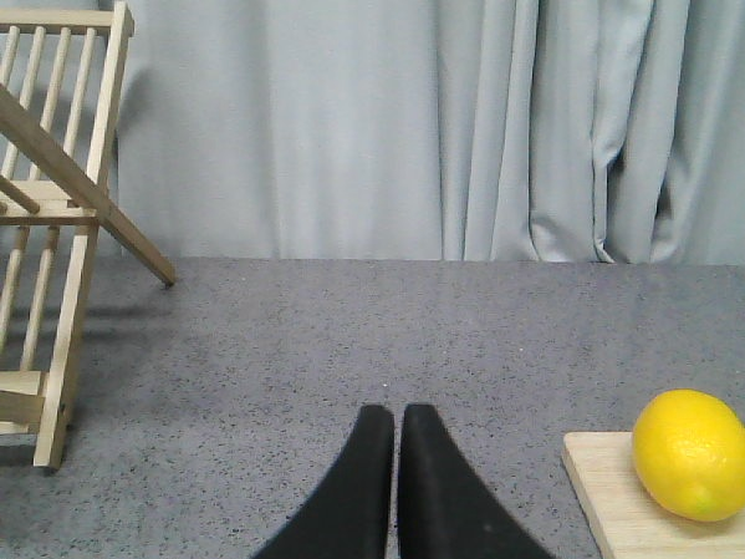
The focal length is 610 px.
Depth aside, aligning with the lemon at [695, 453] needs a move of 16.8 cm to the right and 14.3 cm down.
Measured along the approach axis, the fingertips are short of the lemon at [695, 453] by 18.8 cm.
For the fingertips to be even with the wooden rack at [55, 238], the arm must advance 36.1 cm.
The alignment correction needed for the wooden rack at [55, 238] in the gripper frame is 25.8 cm to the left and 6.9 cm down.
